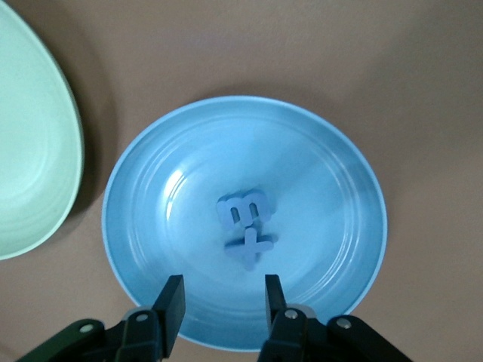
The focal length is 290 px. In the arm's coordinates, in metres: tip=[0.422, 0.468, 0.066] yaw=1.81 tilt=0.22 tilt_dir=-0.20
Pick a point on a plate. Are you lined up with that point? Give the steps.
Plate: at (324, 189)
Where the gripper would land: (235, 234)
Offset right in the picture ≈ 0.064 m
Offset up in the picture ≈ 0.038 m
Picture right, in the arm's axes = (cos(yaw), sin(yaw)) = (cos(1.81), sin(1.81)) = (-0.237, 0.972)
Picture up, in the arm's axes = (-sin(yaw), cos(yaw)) = (-0.972, -0.237)
Move = offset right * picture right + offset up * picture up = 0.064 * (-0.237, 0.972) + 0.038 * (-0.972, -0.237) = (-0.052, 0.053) m
Target = tip + move = (0.422, 0.468) + (-0.052, 0.053) = (0.370, 0.521) m
Distance to move = sqrt((-0.052)^2 + 0.053^2) = 0.074 m
Lined up (within 0.02 m)? 0.074 >= 0.02, so no
